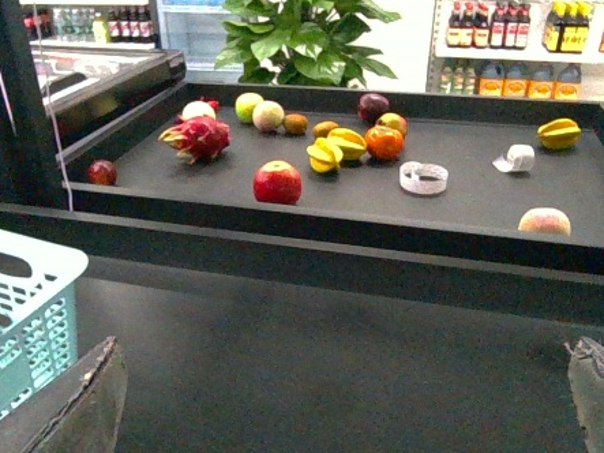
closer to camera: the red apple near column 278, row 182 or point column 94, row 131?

the red apple near column 278, row 182

